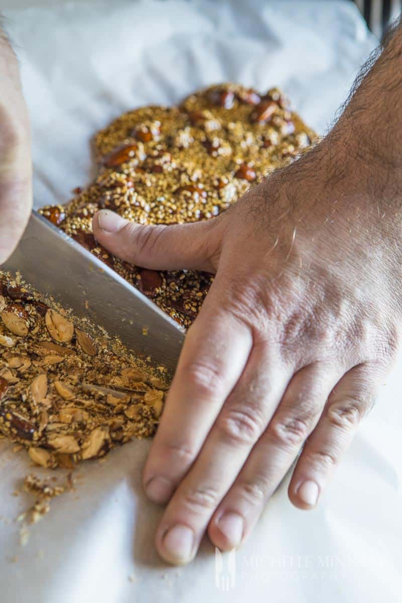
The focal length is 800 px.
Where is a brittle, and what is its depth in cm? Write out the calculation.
Position in the image: (183, 175)
Opposite edges: (91, 252), (280, 90)
Size in the image = √((280 - 91)² + (252 - 90)²) = 249 px
Physical size ≈ 12.5 cm
Depth = focal length · physical size / size in the image = 800 · 12.5 / 249 = 40.2 cm
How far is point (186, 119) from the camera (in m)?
0.453
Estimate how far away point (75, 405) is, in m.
0.301
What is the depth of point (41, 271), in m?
0.322
